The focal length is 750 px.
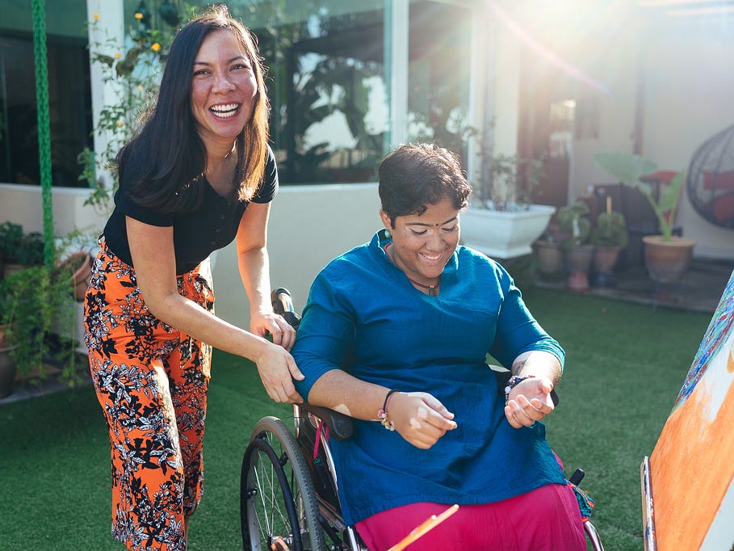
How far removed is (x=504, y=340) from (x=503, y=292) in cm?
13

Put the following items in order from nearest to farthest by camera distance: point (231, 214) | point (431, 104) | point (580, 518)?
point (580, 518)
point (231, 214)
point (431, 104)

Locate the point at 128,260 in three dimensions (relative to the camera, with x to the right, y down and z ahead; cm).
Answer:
(-61, -4, 190)

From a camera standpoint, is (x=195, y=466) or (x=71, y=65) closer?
(x=195, y=466)

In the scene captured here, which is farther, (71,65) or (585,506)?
(71,65)

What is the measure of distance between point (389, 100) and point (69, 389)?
126 inches

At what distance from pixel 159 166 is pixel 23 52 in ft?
13.2

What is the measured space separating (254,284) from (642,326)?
4.03 meters

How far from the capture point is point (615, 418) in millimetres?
3687

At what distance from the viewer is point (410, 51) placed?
6.17 m

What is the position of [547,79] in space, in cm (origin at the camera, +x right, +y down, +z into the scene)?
(199, -217, 836)

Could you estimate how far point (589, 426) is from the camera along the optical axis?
3576mm

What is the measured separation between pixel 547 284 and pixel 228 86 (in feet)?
18.0

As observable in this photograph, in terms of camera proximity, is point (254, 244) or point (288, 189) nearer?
point (254, 244)

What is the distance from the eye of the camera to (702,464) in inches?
43.6

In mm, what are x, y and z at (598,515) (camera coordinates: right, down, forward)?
(831, 861, 2711)

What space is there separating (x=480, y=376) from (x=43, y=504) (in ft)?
6.15

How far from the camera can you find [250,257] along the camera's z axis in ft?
7.28

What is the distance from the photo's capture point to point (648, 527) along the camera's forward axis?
4.32 ft

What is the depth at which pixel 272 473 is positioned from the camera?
2289 millimetres

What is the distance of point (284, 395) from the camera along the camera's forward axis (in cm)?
173

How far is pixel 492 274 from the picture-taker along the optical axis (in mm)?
1963

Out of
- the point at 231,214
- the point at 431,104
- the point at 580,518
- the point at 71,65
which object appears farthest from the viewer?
the point at 431,104
